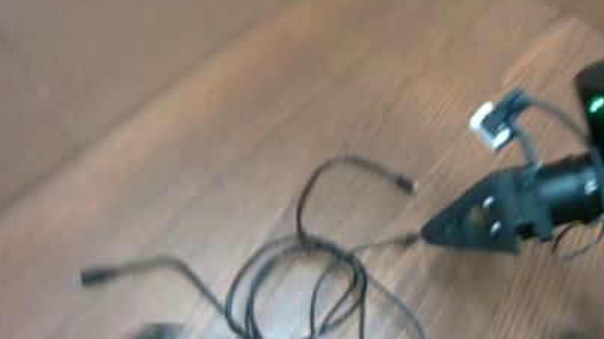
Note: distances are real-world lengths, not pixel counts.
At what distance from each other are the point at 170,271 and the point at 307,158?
0.223 metres

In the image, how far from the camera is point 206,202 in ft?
2.071

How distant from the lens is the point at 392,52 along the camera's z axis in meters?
0.780

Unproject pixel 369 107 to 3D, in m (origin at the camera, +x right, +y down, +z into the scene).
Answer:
(0.102, -0.092, 0.717)

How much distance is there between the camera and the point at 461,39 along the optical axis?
80.1cm

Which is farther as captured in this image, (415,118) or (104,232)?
(415,118)

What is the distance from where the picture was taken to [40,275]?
0.582 m

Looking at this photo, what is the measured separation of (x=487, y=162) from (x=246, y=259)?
1.176ft

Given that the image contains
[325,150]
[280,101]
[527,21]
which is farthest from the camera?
[527,21]

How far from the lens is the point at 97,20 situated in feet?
1.926

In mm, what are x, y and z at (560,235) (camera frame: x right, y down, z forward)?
(343, 88, 599)

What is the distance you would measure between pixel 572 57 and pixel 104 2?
28.13 inches

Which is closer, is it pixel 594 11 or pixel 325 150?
pixel 325 150

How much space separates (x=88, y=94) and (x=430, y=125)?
0.454m

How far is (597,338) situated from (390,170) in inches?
13.12

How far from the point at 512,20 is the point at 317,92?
15.69 inches

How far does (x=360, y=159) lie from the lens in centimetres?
66.8

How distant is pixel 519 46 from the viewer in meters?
0.793

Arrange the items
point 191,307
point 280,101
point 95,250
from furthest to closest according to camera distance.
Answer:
point 280,101 > point 95,250 > point 191,307

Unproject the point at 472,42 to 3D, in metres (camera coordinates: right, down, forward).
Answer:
(0.291, -0.218, 0.797)

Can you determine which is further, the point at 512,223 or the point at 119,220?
the point at 119,220

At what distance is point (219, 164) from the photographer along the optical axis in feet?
2.171

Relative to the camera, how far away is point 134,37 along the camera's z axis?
64.0 cm
